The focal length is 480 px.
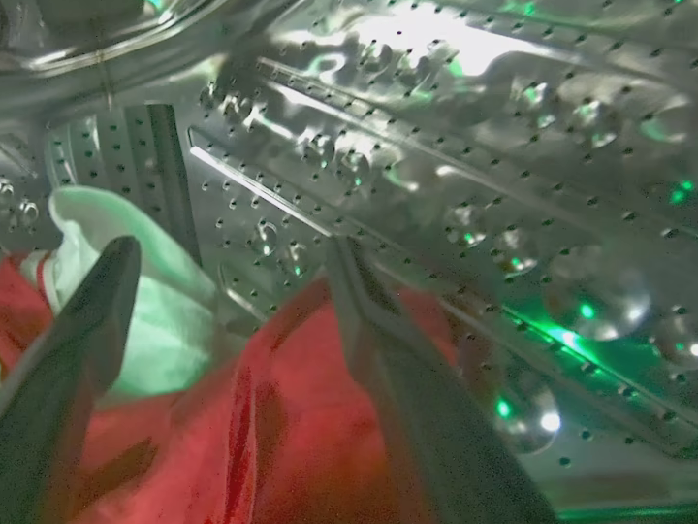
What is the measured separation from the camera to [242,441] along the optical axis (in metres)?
0.13

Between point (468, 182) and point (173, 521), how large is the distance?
14.5cm

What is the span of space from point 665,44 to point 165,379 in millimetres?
184

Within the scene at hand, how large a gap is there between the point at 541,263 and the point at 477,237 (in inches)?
0.86

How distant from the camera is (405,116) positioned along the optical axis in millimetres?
197

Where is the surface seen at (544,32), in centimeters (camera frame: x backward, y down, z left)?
(-17.7, -8.1, -6.8)

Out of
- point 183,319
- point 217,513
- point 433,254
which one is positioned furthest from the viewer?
point 433,254

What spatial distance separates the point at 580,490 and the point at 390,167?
0.12 m

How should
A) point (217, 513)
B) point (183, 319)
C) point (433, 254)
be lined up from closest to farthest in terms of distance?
point (217, 513), point (183, 319), point (433, 254)

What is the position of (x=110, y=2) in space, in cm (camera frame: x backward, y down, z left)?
(-21.6, -13.5, 12.1)

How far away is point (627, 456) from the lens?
6.20 inches

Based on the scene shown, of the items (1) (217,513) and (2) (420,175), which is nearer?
(1) (217,513)

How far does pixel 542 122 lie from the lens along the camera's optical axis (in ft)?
0.57

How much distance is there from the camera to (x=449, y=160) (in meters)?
0.19

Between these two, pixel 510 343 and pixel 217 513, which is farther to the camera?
pixel 510 343

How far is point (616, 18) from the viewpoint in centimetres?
16.5

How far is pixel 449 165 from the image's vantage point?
18.7cm

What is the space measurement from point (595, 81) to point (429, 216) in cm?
6.8

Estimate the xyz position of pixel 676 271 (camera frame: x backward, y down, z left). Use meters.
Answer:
(-0.152, 0.002, -0.089)

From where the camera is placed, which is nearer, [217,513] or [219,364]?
[217,513]

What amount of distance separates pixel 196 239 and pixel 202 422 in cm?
9.9

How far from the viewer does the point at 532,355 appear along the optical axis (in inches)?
6.74

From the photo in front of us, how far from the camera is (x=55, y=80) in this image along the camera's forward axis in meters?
0.22
